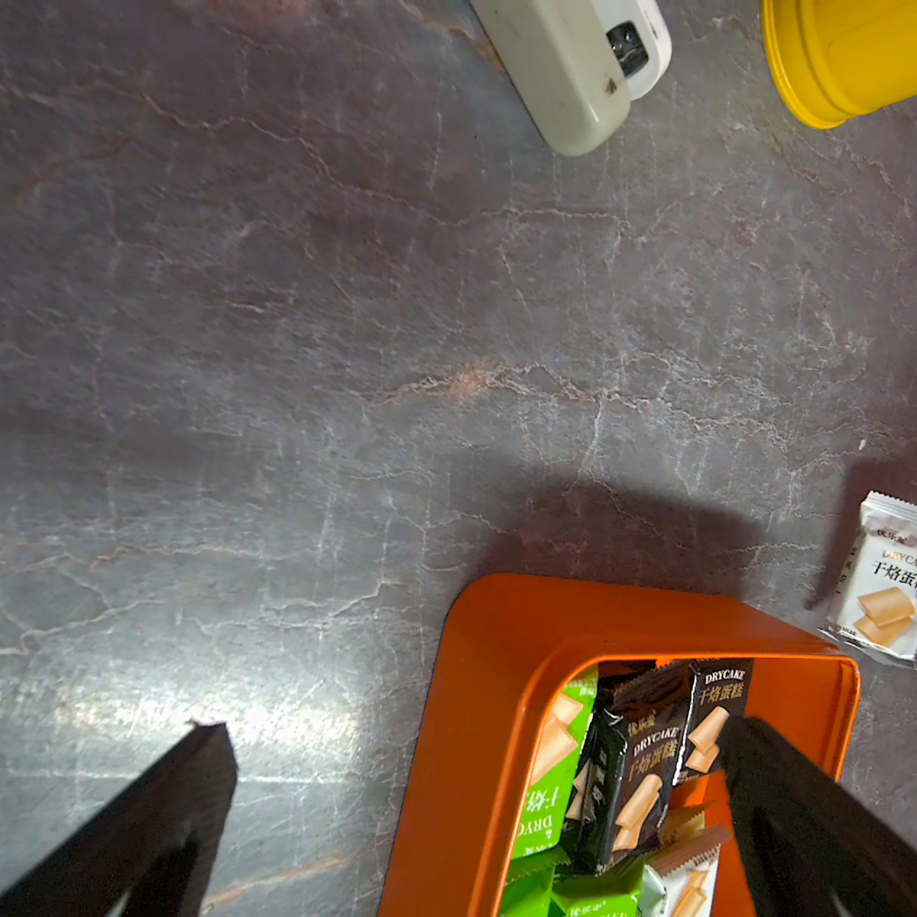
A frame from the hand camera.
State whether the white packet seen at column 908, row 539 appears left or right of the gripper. To line up with the white packet seen at column 908, row 539, the gripper must shift right.
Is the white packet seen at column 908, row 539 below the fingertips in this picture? No.
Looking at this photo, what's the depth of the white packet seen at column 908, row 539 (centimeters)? The estimated depth of the white packet seen at column 908, row 539 from the camera is 30.0 cm.
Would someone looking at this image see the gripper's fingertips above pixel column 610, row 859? Yes.
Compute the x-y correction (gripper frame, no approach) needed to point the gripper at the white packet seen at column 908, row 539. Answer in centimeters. The in-plane displacement from the gripper axis to the white packet seen at column 908, row 539 amounts to 25.1 cm right and 8.9 cm down.
